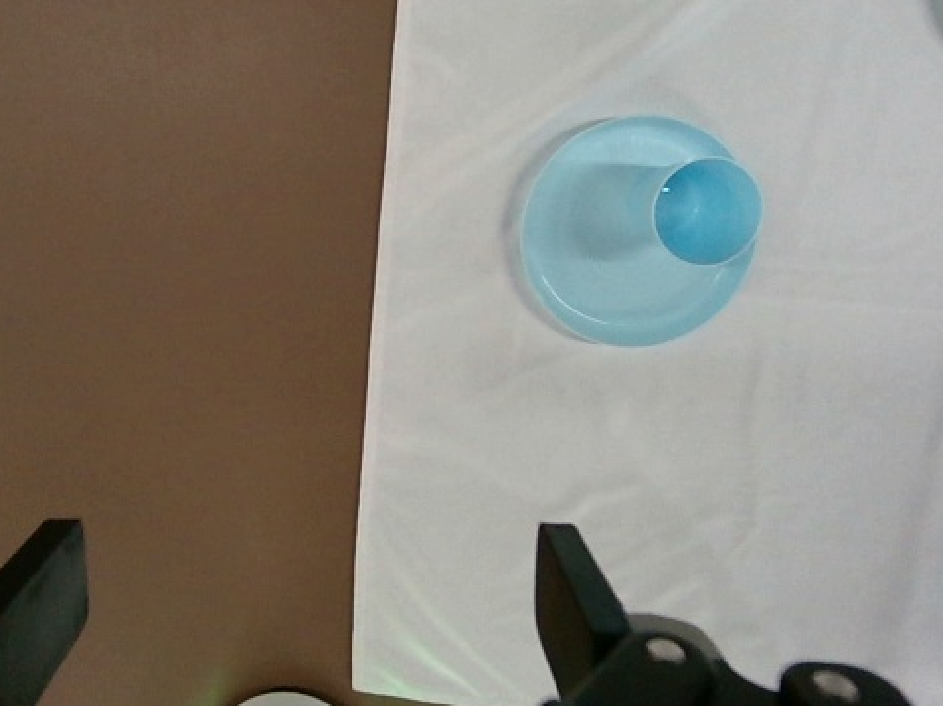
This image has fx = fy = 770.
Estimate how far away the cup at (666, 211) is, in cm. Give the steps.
Physical size: about 13.1 cm
Opposite edges: (580, 211), (762, 211)
Size in pixels = 762 - 580 = 182 px
Depth = focal length * physical size / size in pixels = 770 * 13.1 / 182 = 55.4 cm
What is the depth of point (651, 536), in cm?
66.8
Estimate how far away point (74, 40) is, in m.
0.610
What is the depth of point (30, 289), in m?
0.651
